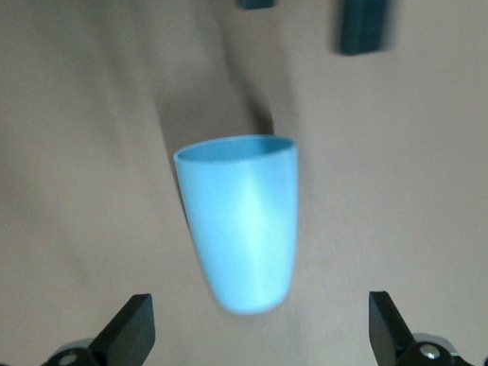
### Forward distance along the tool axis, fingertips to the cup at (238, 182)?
57 mm

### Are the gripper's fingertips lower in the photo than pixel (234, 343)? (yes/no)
No

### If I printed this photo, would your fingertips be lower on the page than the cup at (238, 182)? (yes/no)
Yes

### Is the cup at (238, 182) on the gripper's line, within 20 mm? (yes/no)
No

